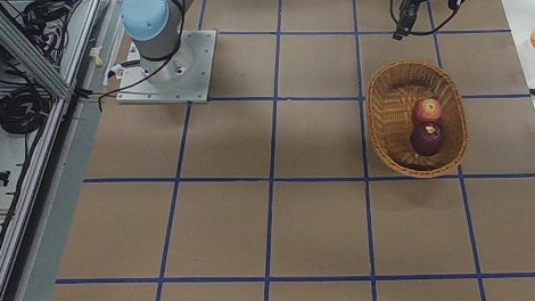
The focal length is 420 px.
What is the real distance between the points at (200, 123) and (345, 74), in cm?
43.1
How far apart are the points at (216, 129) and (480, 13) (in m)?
0.895
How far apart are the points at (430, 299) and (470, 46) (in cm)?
73.6
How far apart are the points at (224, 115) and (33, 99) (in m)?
1.298
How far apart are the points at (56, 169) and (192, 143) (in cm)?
122.0
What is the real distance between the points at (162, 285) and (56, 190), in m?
1.267
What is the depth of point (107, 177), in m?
1.065
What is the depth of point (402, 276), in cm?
94.6
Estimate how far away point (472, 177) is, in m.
1.060
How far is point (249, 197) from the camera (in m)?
1.040
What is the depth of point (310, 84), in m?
1.204
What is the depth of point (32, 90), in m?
1.929
